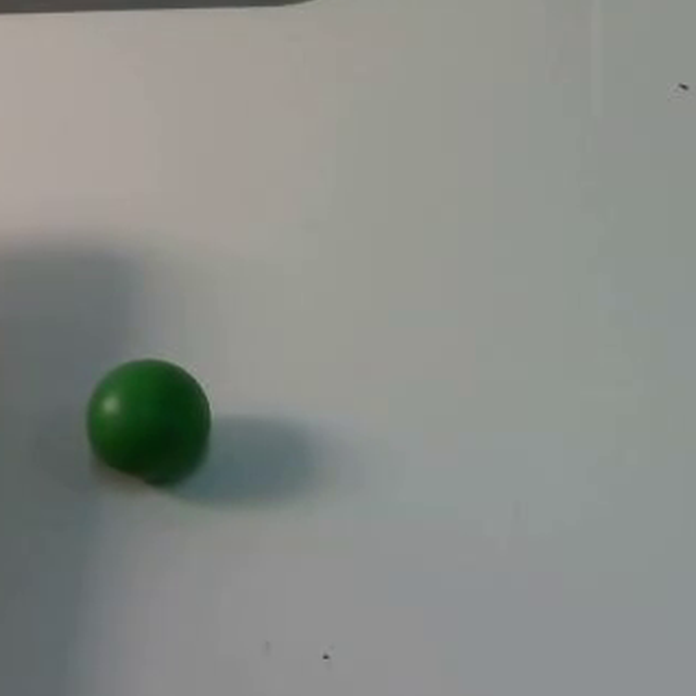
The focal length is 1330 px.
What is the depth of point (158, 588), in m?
0.460
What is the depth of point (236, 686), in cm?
43.3
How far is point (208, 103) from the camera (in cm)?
65.6
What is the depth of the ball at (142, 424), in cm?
45.0
